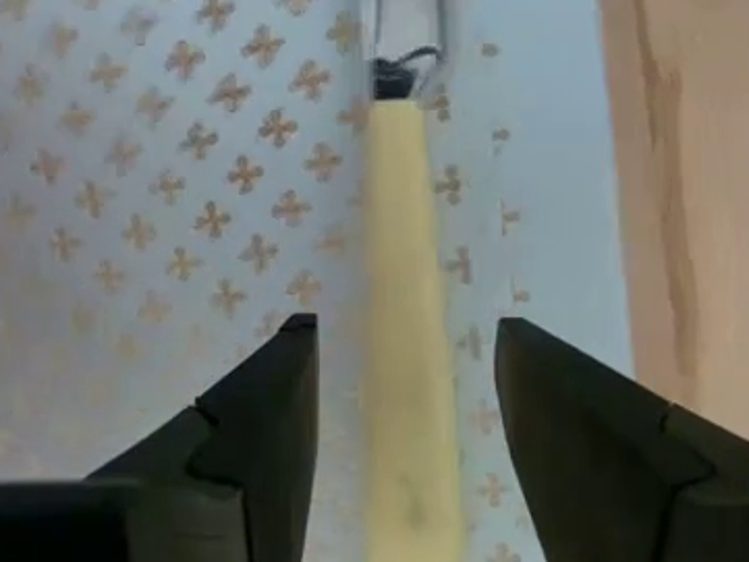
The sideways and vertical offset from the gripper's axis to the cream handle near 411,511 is 3 millimeters right and 41 millimeters down.
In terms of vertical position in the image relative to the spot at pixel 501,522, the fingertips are further up.
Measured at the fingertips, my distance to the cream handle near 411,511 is 41 millimeters.
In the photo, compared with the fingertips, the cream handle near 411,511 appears lower.
